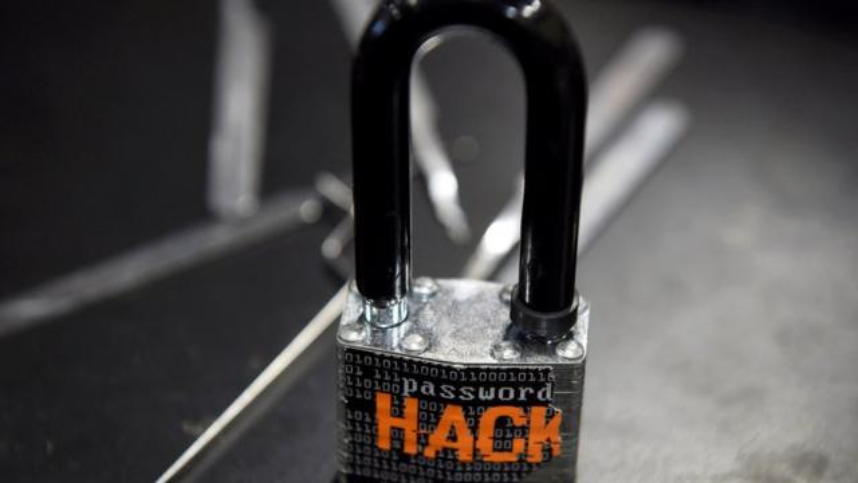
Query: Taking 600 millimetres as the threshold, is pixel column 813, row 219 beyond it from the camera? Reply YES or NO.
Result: NO.
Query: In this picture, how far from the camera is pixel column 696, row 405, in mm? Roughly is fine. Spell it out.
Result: Two hundred sixty-eight millimetres.
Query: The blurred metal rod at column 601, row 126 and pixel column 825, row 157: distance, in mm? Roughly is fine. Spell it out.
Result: Forty-four millimetres.
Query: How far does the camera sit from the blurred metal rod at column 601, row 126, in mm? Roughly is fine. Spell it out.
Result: Three hundred twenty-nine millimetres.
